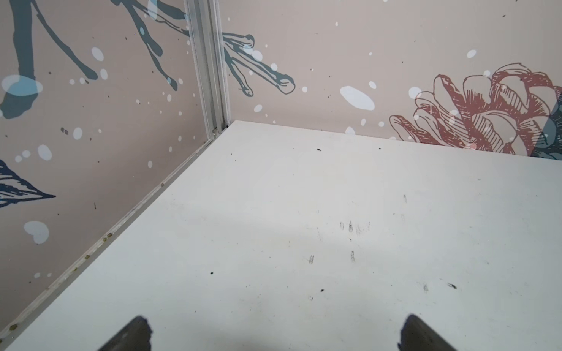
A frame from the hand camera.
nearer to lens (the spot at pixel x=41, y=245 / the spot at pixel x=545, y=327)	The spot at pixel x=545, y=327.
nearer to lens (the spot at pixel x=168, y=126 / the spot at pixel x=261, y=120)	The spot at pixel x=168, y=126.
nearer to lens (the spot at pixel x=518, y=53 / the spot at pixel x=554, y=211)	The spot at pixel x=554, y=211.
